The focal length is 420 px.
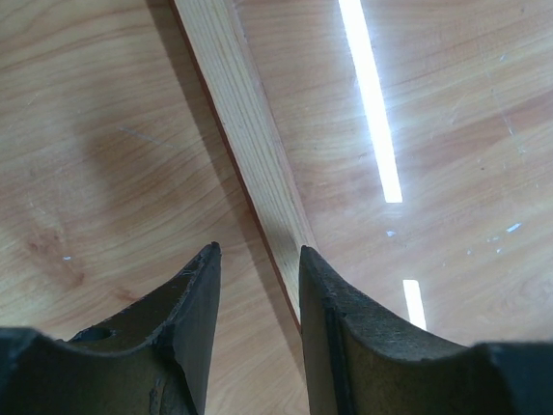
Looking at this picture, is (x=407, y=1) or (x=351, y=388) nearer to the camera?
(x=351, y=388)

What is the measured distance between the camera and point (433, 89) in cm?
17.6

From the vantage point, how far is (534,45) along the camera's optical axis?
0.185 metres

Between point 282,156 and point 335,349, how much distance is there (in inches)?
3.75

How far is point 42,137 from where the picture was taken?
13.9cm

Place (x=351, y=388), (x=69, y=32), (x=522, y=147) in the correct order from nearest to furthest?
(x=351, y=388) → (x=69, y=32) → (x=522, y=147)

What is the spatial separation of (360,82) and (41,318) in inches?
6.08

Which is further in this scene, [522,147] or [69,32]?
[522,147]

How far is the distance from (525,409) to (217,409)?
7.28 inches

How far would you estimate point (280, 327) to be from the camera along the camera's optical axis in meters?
0.189

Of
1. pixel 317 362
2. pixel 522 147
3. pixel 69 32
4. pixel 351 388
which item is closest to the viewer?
pixel 351 388

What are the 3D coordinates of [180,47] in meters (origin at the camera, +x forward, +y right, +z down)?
(0.143, -0.033, -0.056)

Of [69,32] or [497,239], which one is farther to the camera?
[497,239]

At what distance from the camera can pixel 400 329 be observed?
80 millimetres

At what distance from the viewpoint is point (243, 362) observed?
7.44 inches

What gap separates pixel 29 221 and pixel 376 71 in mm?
143

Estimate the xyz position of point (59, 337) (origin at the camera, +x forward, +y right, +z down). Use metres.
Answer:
(0.161, -0.086, 0.051)

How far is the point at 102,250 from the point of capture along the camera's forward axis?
15.6 centimetres

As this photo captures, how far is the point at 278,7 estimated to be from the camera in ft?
0.487

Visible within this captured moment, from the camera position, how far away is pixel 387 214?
0.617 feet

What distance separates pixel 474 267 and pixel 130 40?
0.187 m

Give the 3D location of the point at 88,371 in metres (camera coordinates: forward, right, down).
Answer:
(0.041, -0.019, 0.016)
